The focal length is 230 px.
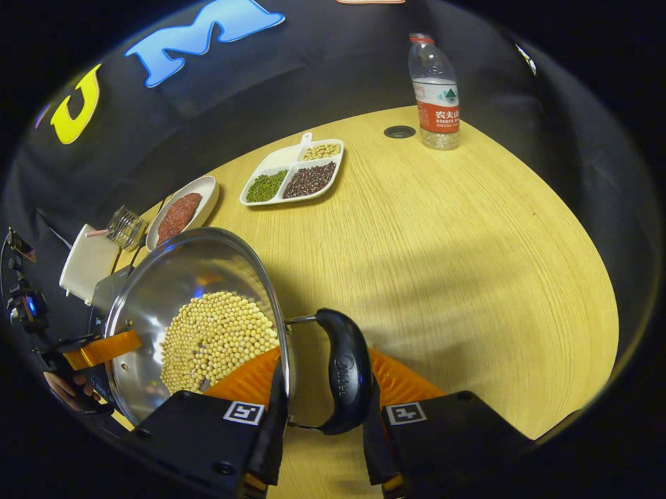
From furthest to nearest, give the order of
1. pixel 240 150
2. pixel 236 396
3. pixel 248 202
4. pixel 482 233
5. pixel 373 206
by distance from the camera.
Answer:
1. pixel 240 150
2. pixel 248 202
3. pixel 373 206
4. pixel 482 233
5. pixel 236 396

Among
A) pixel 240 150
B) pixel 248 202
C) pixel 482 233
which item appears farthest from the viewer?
pixel 240 150

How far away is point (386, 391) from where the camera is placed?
0.266ft

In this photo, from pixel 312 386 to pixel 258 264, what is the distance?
119mm

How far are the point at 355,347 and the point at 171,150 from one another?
653 mm

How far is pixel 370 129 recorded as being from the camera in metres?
0.37

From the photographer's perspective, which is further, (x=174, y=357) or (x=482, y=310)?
(x=174, y=357)

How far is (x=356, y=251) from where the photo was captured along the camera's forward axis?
217mm

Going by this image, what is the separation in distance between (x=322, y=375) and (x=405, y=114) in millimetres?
529

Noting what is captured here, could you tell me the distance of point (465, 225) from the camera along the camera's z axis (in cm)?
19.3

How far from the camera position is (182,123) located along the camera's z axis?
371 millimetres

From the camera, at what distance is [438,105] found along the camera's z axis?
8.37 inches

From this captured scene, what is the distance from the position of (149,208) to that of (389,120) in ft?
2.54

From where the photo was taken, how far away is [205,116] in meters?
0.37

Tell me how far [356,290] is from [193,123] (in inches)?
22.29

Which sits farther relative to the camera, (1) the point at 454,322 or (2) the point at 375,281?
(2) the point at 375,281

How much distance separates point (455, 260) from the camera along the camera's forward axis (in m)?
0.18

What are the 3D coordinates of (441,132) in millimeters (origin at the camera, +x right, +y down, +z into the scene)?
(154, -188, 247)

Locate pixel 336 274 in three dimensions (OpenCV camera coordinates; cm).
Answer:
(0.3, 2.7, 20.9)

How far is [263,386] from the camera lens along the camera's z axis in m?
0.09

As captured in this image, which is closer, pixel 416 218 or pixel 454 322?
pixel 454 322

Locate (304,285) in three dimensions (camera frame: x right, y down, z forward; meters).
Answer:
(-0.027, 0.040, 0.212)
